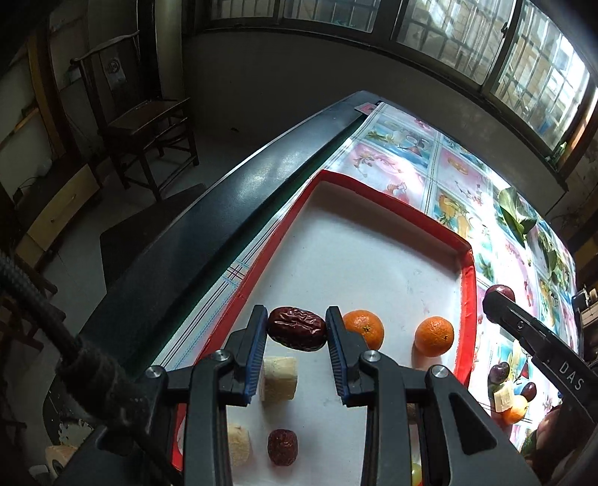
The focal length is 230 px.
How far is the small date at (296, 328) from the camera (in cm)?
12.1
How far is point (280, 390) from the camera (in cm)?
12.1
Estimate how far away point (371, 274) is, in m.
0.203
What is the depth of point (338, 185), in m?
0.235
